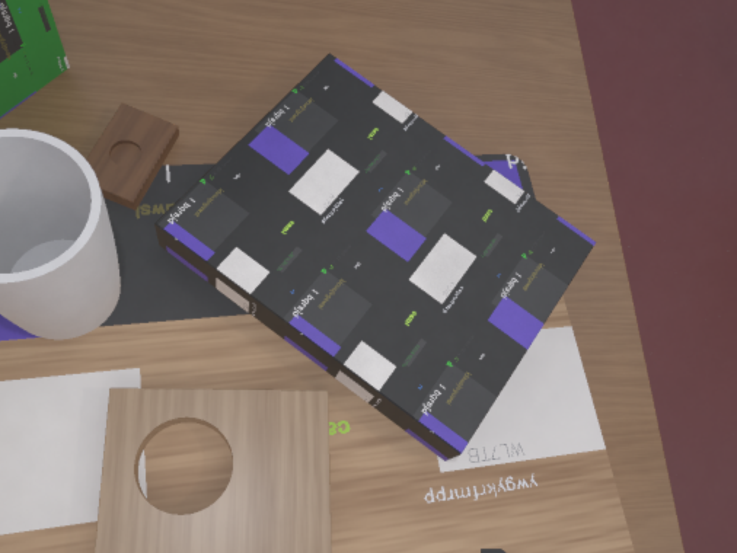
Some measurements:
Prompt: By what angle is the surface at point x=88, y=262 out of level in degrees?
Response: 88 degrees

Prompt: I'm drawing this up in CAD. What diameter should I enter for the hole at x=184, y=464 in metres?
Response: 0.052 meters

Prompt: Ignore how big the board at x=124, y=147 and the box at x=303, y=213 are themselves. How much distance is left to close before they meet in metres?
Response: 0.027 meters

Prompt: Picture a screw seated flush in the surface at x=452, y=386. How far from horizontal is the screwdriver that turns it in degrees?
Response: 90 degrees

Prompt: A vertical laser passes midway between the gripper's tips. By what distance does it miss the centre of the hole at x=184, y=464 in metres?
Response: 0.062 meters

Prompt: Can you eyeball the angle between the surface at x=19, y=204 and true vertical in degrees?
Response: 4 degrees

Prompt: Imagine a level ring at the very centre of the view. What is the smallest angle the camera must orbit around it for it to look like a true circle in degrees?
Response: 27 degrees

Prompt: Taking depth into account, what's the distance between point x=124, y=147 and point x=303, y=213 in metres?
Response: 0.126 meters

